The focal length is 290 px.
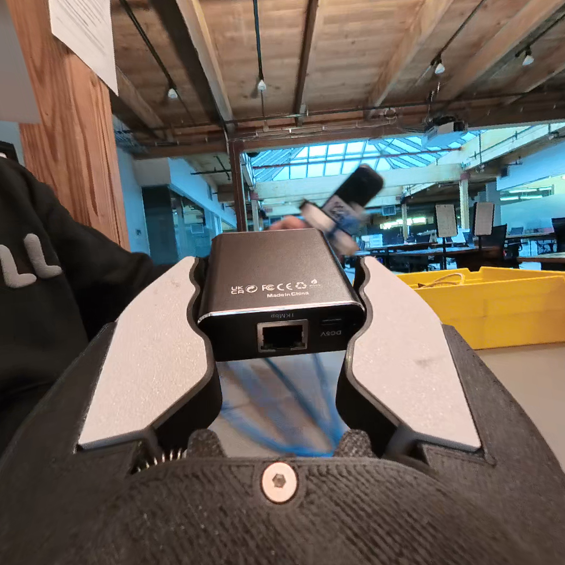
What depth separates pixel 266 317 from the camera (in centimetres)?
9.2

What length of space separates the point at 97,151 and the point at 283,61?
398.6cm

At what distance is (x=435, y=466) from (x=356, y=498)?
0.062ft

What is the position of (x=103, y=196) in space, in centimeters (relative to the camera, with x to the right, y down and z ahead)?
(-52.1, -25.1, 84.4)

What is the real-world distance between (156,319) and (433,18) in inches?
171.21

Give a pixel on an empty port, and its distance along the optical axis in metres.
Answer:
(282,336), 0.096 metres

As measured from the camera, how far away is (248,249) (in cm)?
12.1

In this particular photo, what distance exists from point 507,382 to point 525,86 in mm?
6435

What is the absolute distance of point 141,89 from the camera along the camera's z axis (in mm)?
4155

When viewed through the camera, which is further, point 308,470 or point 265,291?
point 265,291

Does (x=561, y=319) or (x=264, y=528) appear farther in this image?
(x=561, y=319)

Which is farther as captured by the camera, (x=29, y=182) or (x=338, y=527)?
(x=29, y=182)

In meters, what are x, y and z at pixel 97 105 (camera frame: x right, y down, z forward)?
(-0.543, -0.516, 0.843)

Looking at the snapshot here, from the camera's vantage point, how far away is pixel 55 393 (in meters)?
0.068

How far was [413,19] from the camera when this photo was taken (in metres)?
3.368

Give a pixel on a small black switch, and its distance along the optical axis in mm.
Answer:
[275,279], 105 mm

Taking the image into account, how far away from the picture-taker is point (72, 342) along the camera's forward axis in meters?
0.337

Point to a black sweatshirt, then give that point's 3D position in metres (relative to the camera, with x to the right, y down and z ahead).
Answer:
(4,287), at (-0.270, 0.005, 0.281)

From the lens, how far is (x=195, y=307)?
9.8cm

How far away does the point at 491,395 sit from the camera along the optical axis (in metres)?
0.070
